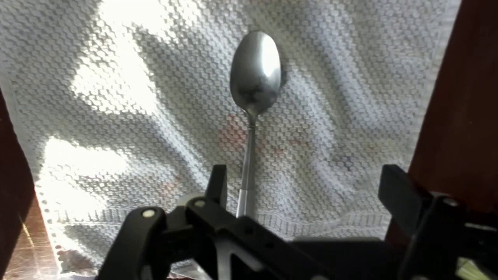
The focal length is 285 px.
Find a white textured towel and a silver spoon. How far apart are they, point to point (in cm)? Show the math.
White textured towel: at (330, 128), depth: about 20.9 cm
Silver spoon: at (255, 74), depth: about 18.4 cm
Difference across the image: about 6.5 cm
Depth difference = 20.9 - 18.4 = 2.5 cm
Distance = sqrt(difference across the image^2 + depth difference^2) = sqrt(6.5^2 + 2.5^2) = 7.0 cm
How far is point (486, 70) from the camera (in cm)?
20.2
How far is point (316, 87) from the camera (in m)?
0.195
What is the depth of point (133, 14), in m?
0.173
